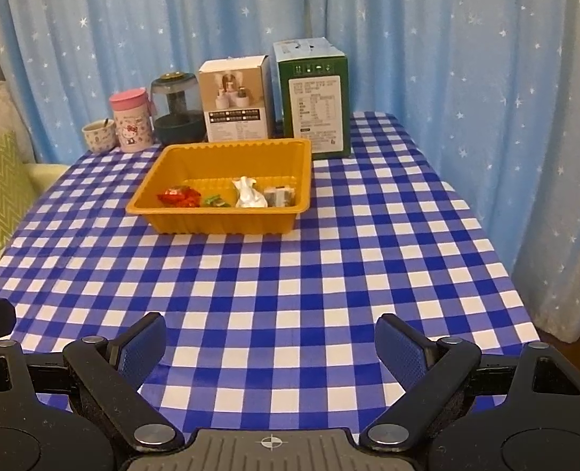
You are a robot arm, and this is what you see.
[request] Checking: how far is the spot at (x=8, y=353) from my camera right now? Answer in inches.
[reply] The camera sees the spot at (x=8, y=353) at a depth of 2.9 inches.
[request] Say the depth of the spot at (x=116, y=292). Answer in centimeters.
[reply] From the lens, the spot at (x=116, y=292) is about 51.2 centimeters away.
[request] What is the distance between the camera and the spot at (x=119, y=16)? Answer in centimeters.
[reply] Along the camera's viewing axis, the spot at (x=119, y=16) is 101.2 centimeters out.
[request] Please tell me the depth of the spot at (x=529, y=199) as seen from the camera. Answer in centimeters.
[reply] The distance from the camera to the spot at (x=529, y=199) is 107.7 centimeters.
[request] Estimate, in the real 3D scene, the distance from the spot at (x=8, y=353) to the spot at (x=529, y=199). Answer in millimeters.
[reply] Going straight from the spot at (x=8, y=353) to the spot at (x=529, y=199) covers 1296 millimeters.
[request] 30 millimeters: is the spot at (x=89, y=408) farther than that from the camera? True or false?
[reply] true
